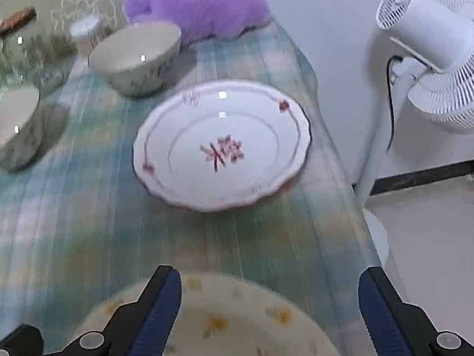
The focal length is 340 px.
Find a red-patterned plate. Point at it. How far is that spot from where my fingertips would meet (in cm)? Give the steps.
Where the fingertips would meet: pixel (272, 280), depth ≈ 12.9 cm
Red-patterned plate: pixel (220, 144), depth ≈ 35.9 cm
Forward = object depth - fingertip depth = 35.9 - 12.9 = 23.0 cm
Right of the fingertips ≈ -5.3 cm
Down from the fingertips ≈ -8.0 cm
Straight-line distance = √(forward² + right² + down²) = √(23.0² + (-5.3)² + (-8.0)²) = 24.9 cm
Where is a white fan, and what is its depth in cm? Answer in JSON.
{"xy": [472, 42], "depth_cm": 45.6}
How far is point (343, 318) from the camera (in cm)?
25.0
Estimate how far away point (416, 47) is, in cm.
48.5
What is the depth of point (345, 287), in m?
0.265
